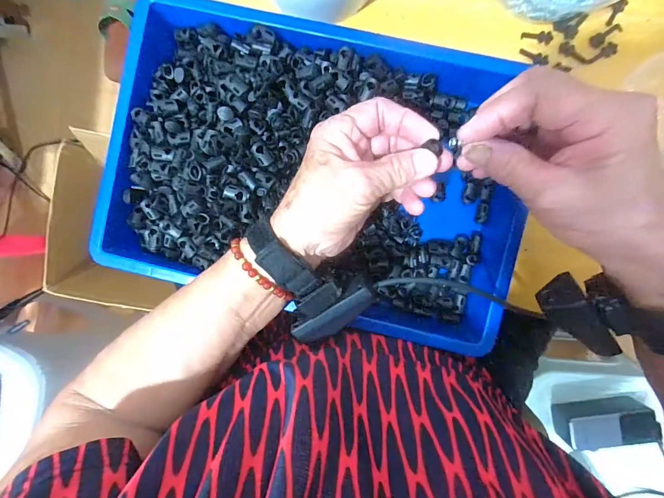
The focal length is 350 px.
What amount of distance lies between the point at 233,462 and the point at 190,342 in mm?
102

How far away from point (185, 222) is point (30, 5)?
41.43 inches

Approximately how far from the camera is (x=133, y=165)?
0.318m

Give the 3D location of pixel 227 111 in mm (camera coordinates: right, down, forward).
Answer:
(-88, -115, 289)

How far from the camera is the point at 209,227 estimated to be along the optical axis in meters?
0.314

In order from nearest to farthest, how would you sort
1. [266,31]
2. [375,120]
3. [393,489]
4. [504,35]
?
[393,489] < [375,120] < [266,31] < [504,35]

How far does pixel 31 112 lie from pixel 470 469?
4.423 ft

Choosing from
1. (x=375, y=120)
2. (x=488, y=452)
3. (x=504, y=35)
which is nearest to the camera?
(x=488, y=452)

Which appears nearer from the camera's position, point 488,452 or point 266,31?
point 488,452

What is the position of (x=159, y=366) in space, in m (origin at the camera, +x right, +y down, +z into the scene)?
(-0.127, 0.086, 0.252)

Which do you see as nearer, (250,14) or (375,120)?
(375,120)

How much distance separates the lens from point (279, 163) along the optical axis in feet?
0.993

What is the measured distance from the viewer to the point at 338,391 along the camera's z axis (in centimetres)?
23.1

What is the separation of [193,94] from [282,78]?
7.8 centimetres

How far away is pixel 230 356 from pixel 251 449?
100 millimetres

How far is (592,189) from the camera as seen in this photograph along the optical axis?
18.1cm

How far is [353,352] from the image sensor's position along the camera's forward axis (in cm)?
28.1

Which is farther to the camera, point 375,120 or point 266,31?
point 266,31

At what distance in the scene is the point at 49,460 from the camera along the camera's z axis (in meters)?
0.190

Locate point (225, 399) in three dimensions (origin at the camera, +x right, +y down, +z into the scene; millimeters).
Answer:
(-71, 99, 228)

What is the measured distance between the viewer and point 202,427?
8.17 inches

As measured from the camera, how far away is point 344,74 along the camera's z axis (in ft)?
0.958

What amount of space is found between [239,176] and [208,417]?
0.187m
